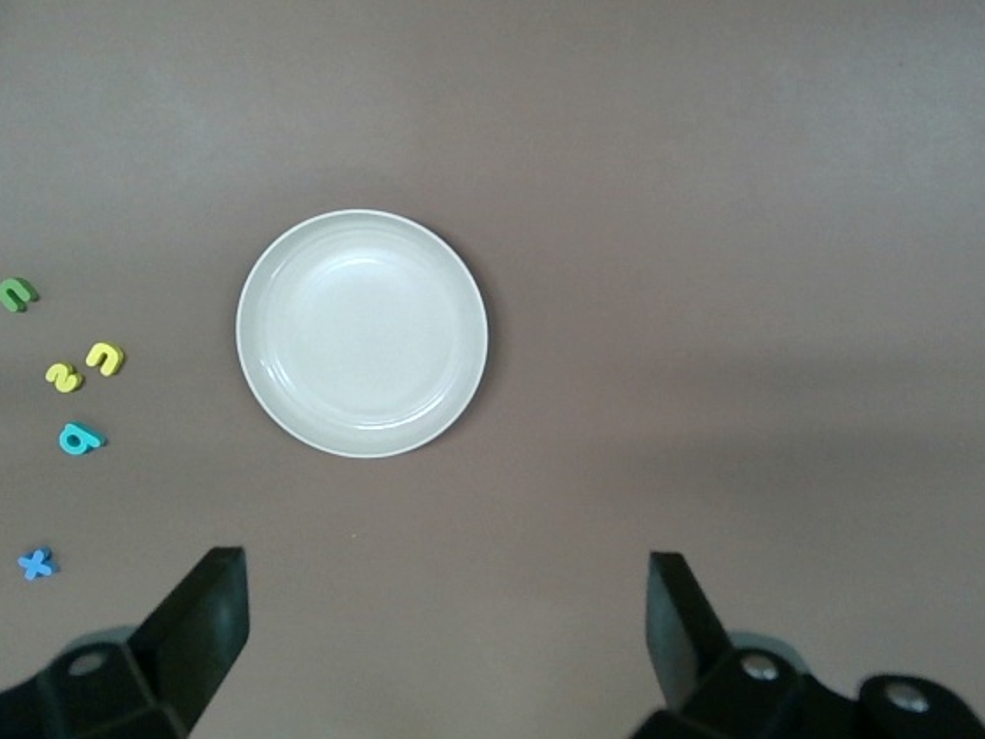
| Wrist image vertical direction from the gripper axis for the plate at (359, 315) | up |
| the plate at (359, 315) L-R distance from jaws | left 4 inches |
| gripper advance to level with the plate at (359, 315) | 16 inches |
